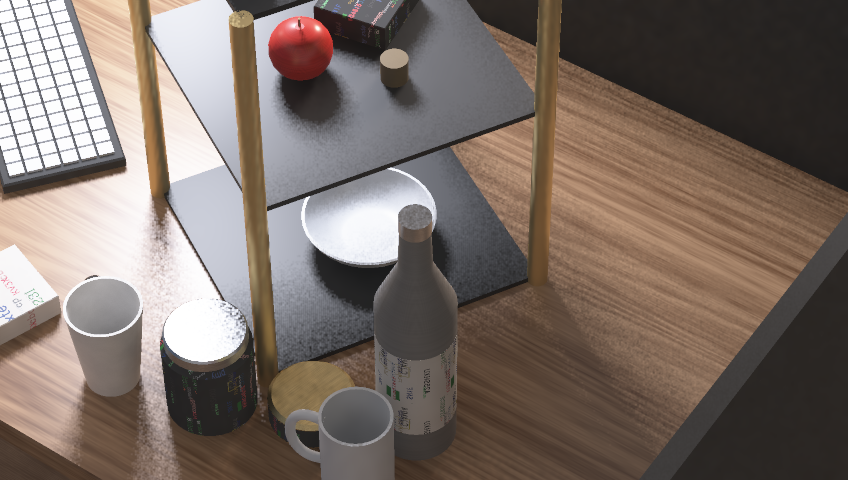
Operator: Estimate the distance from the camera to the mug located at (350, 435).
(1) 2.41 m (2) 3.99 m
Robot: 1
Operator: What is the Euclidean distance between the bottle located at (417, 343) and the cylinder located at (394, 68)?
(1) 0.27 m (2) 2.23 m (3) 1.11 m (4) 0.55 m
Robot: 1
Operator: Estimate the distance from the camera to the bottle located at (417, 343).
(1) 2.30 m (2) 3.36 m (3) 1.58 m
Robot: 1
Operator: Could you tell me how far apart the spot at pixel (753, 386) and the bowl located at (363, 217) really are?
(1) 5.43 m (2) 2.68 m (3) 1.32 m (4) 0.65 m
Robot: 4
